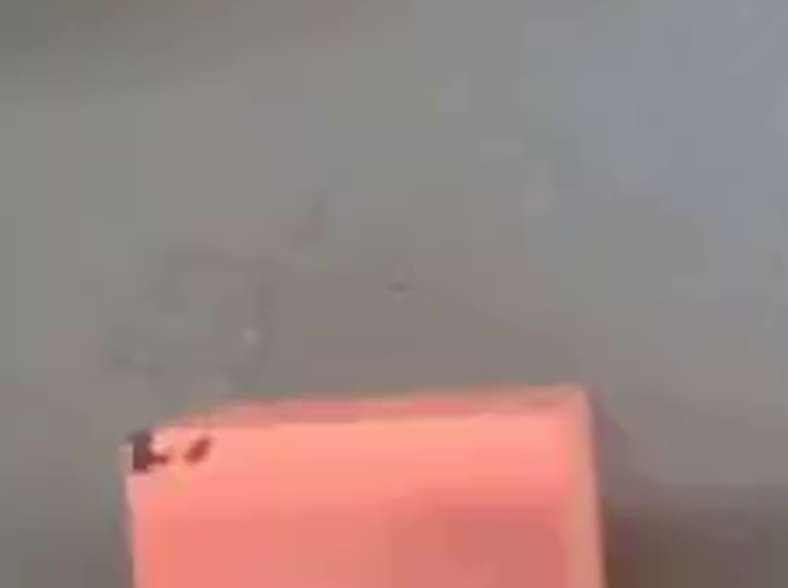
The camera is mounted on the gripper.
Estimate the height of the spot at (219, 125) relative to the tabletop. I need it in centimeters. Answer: 0.0
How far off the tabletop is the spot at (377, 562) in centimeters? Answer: 6.6
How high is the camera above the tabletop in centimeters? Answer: 22.8
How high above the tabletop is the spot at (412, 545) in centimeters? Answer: 6.6
